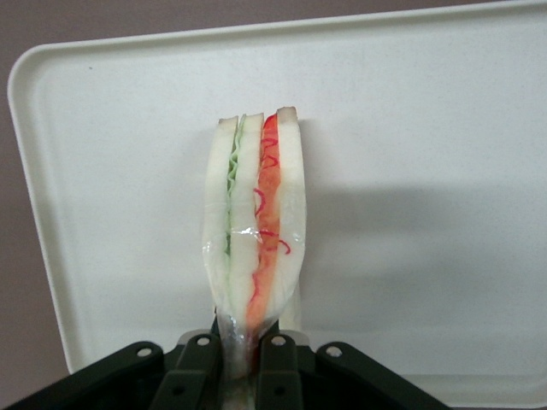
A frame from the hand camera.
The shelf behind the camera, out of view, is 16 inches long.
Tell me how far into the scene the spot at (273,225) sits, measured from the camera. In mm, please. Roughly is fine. around 141 millimeters
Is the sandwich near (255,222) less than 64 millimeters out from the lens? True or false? false
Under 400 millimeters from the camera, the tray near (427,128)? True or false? true
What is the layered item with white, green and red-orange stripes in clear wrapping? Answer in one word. Sandwich
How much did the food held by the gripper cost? The photo doesn't show its price, so I can't tell.
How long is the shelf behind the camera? 16 inches
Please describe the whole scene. A black gripper at the bottom of the view holds a wrapped sandwich with green and red-orange layers between white bread. Behind it is a large off-white tray with rounded corners, resting on a brownish-grey surface. A soft shadow falls across the right side of the tray.
